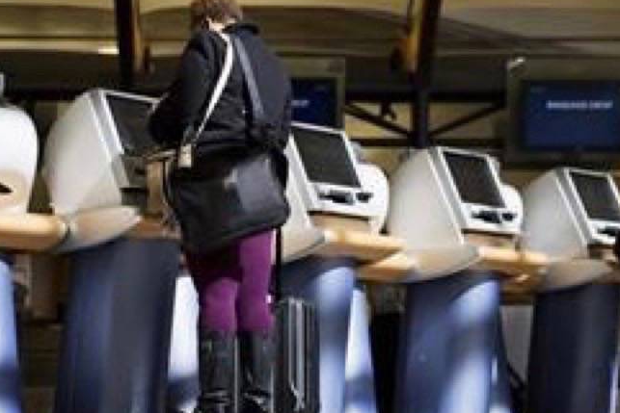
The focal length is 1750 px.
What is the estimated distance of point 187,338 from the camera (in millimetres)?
7698

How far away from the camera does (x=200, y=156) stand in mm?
5970

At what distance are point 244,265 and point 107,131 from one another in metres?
1.05

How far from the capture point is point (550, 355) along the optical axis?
375 inches

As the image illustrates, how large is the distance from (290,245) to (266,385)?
1.36m

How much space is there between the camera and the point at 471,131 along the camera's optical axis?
600 inches

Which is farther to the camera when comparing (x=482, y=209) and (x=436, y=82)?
(x=436, y=82)

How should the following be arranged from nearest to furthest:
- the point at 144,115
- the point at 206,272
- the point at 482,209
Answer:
1. the point at 206,272
2. the point at 144,115
3. the point at 482,209

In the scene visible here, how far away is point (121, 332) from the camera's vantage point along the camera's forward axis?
22.9 feet

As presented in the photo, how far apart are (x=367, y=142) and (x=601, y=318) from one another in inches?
198

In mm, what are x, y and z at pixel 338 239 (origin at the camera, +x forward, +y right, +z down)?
(7504, 124, 141)

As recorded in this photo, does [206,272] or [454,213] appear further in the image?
[454,213]

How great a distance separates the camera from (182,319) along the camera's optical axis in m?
7.67

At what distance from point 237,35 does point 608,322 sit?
3.94m

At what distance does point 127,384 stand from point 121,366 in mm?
84

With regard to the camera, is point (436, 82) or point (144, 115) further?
point (436, 82)

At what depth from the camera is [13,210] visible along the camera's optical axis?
21.9 ft

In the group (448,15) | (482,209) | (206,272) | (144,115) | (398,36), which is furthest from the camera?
(448,15)

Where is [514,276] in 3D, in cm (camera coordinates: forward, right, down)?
(890, 104, 36)

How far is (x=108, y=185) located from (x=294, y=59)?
7.50 metres

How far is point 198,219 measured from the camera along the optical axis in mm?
5927

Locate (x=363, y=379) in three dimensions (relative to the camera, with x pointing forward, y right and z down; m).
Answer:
(8.34, 0.25, 0.83)

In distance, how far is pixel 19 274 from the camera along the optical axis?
44.8 ft
